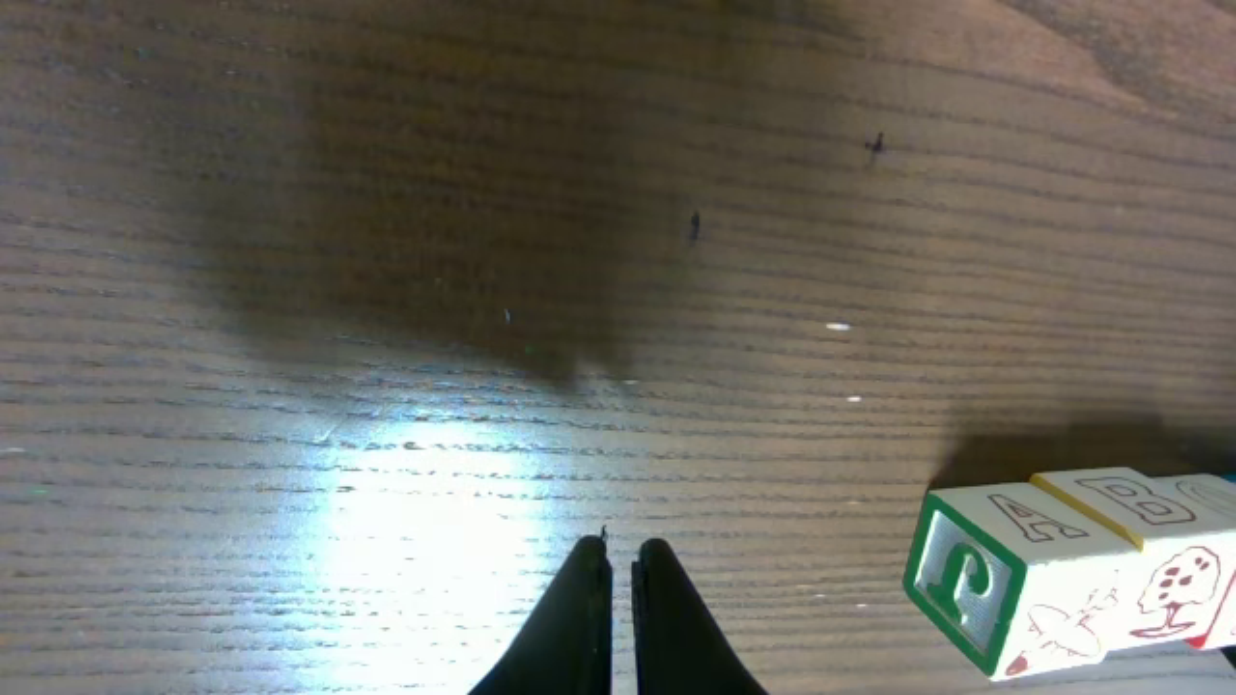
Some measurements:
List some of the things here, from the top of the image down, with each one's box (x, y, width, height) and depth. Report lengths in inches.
- white alphabet block: [1031, 467, 205, 184]; 5.3 in
- white alphabet block: [904, 483, 237, 197]; 4.9 in

